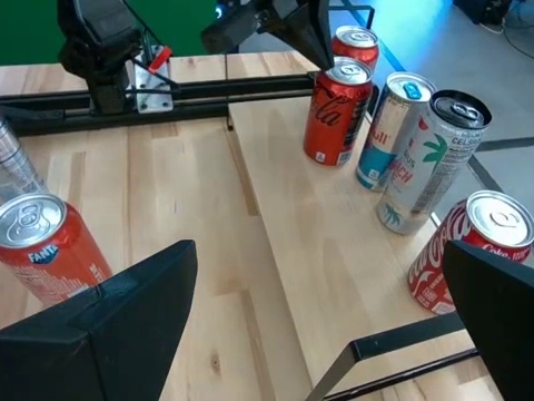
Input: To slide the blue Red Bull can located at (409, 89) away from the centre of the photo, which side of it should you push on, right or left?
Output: left
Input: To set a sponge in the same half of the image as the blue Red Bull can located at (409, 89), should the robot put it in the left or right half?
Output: right
